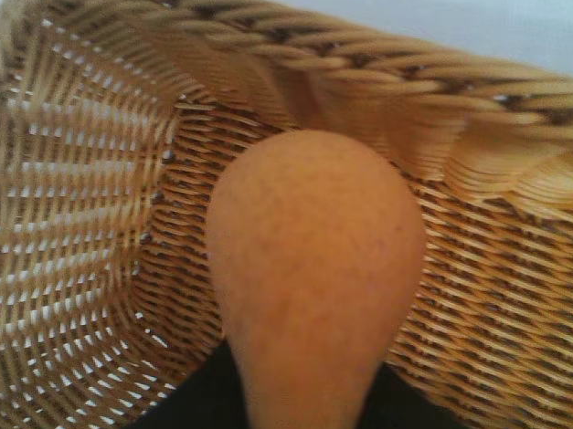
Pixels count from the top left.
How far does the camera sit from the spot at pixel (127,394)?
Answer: The range from the camera to the spot at pixel (127,394) is 8.3 in.
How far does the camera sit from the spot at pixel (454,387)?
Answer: The range from the camera to the spot at pixel (454,387) is 7.7 in.
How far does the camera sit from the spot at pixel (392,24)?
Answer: The range from the camera to the spot at pixel (392,24) is 7.6 in.
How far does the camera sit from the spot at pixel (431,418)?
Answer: The range from the camera to the spot at pixel (431,418) is 2.7 in.
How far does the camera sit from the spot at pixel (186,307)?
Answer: The range from the camera to the spot at pixel (186,307) is 9.0 in.
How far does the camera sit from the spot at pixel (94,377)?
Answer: The range from the camera to the spot at pixel (94,377) is 8.4 in.
